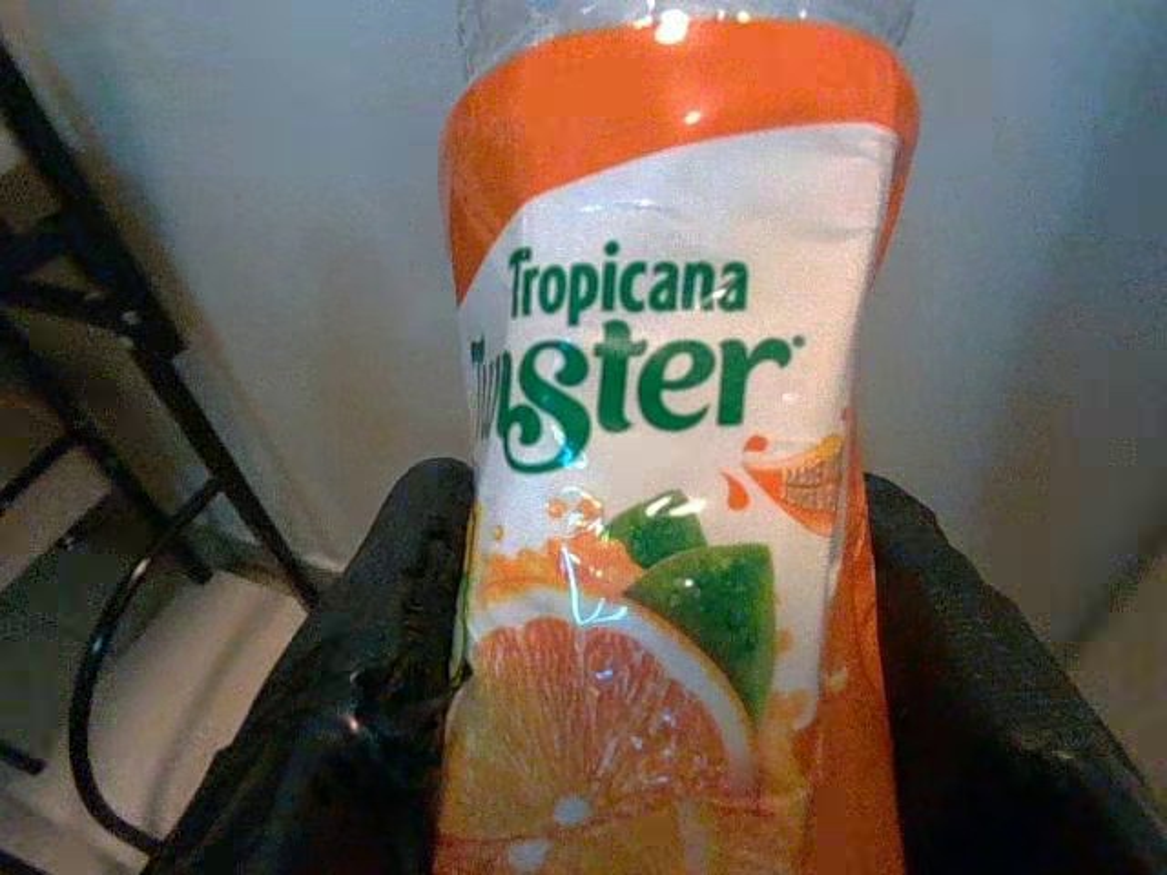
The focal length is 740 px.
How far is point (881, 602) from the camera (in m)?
0.074
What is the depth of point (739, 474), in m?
0.061
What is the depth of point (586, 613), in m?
0.061
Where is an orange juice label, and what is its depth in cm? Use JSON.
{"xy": [675, 474], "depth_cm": 6.2}
